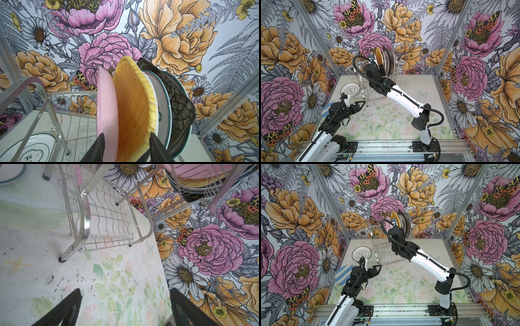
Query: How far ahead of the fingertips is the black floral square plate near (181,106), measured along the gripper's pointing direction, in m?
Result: approx. 0.049 m
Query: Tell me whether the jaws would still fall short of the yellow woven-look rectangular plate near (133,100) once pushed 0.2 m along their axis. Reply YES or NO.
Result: NO
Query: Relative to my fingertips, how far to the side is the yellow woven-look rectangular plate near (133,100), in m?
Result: right by 0.014 m
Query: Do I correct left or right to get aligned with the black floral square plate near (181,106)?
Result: right
